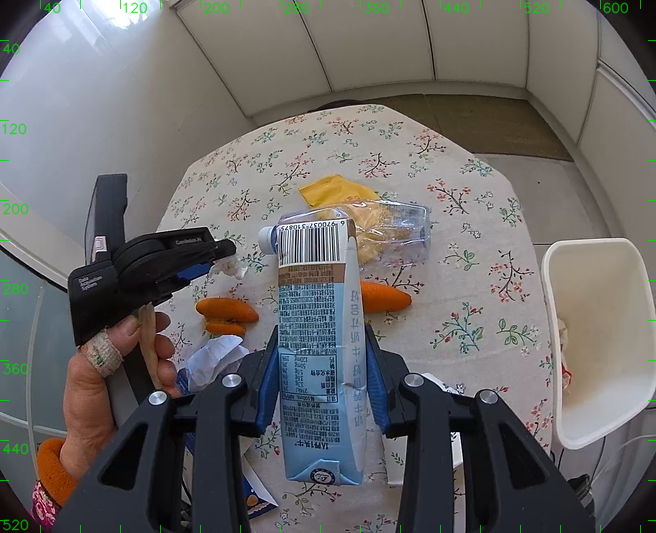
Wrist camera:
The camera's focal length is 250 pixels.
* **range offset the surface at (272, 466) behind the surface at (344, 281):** 10 cm
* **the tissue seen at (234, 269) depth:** 27 cm
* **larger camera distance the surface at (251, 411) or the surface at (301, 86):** the surface at (301, 86)
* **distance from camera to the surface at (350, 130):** 36 cm
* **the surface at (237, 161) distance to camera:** 41 cm
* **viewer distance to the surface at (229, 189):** 39 cm
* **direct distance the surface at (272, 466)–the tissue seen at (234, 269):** 22 cm
